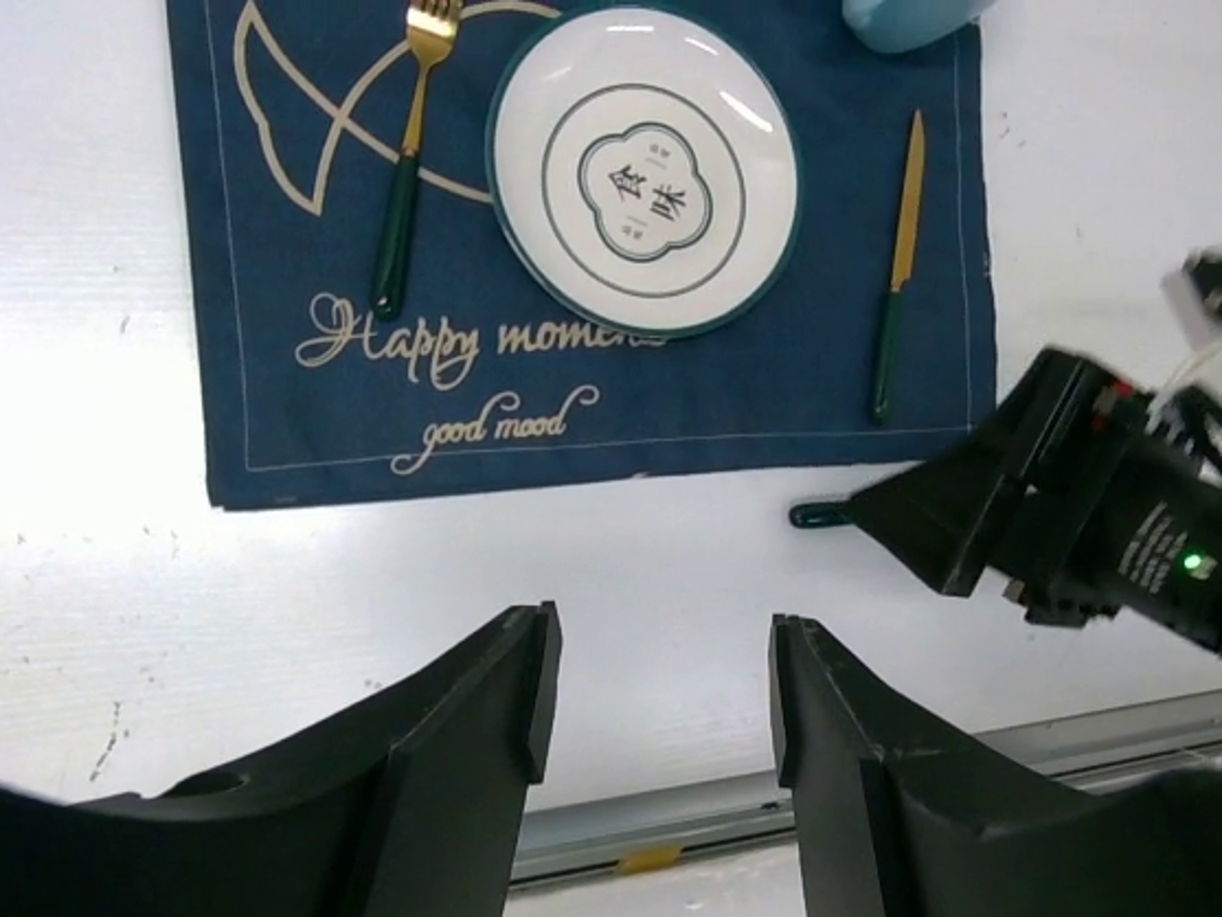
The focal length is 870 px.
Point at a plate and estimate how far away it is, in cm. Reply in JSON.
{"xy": [641, 152], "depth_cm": 47.8}
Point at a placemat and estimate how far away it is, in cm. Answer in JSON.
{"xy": [485, 389], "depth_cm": 46.0}
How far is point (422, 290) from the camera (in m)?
0.45
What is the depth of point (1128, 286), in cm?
60.2
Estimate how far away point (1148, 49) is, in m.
0.59
